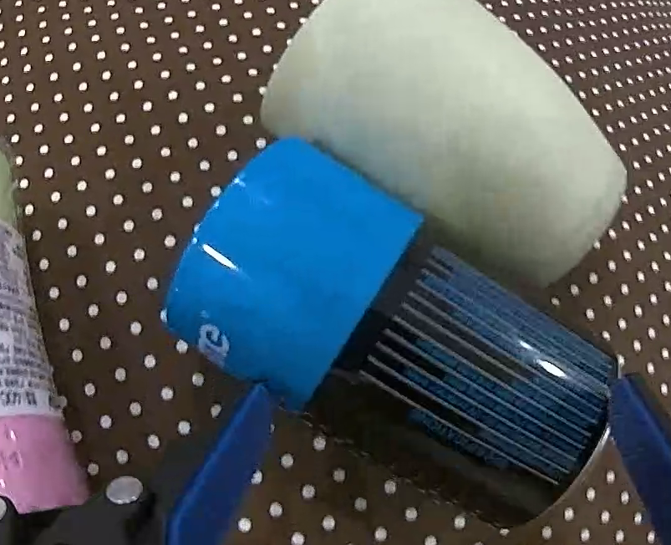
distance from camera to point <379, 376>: 10.8 centimetres
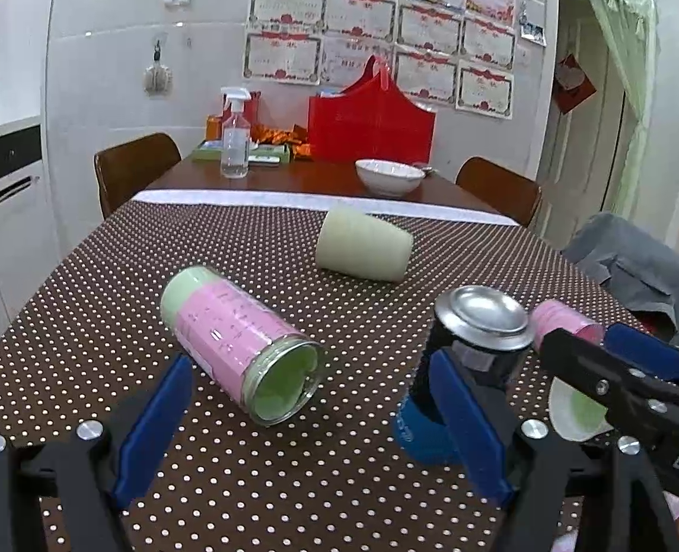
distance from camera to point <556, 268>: 55.9 centimetres
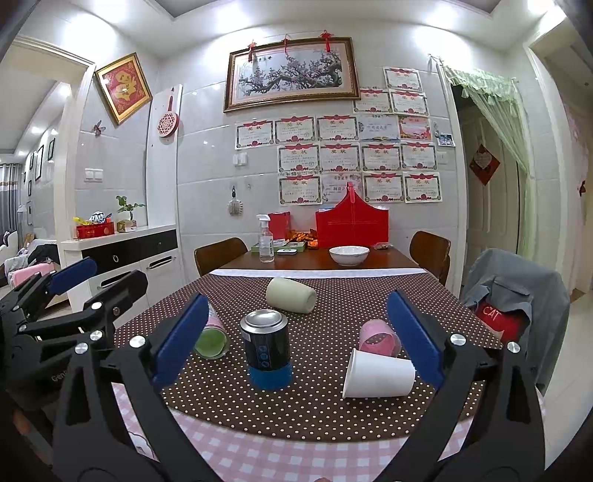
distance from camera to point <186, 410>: 20.5 centimetres
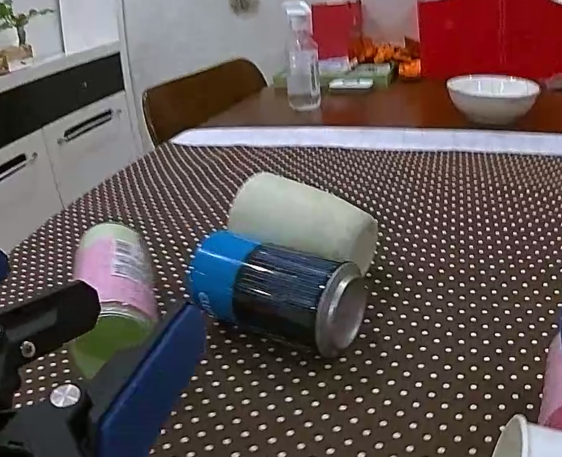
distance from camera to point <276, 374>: 28.5 centimetres
